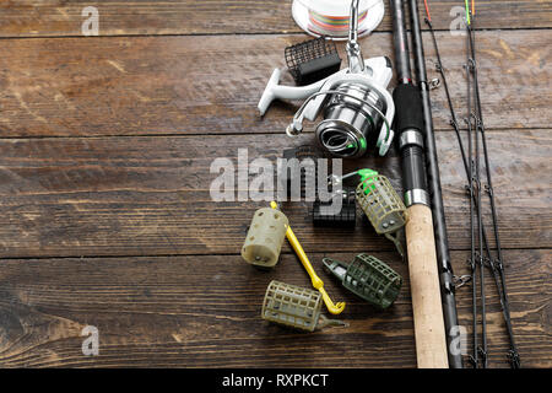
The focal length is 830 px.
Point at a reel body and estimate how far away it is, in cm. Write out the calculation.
Position in the image: (342, 108)
Endpoints: (259, 101), (394, 112)
Span in pixels = √((394 - 259)² + (112 - 101)²) = 135 px
Actual span ≈ 13.6 cm
Depth = focal length · actual span / span in pixels = 830 · 13.6 / 135 = 83.6 cm
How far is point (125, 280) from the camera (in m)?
0.79
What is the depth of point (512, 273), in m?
0.79
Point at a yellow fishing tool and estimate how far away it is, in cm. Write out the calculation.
Position in the image: (310, 270)
Endpoints: (270, 203), (337, 313)
Span in pixels = √((337 - 270)² + (313 - 203)²) = 129 px
Actual span ≈ 12.0 cm
Depth = focal length · actual span / span in pixels = 830 · 12.0 / 129 = 77.2 cm
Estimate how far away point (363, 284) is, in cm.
75.1
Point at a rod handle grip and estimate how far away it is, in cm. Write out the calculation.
Position in the image: (426, 290)
Endpoints: (417, 204), (433, 367)
Span in pixels = √((433 - 417)² + (367 - 204)²) = 164 px
Actual span ≈ 15.0 cm
Depth = focal length · actual span / span in pixels = 830 · 15.0 / 164 = 75.9 cm
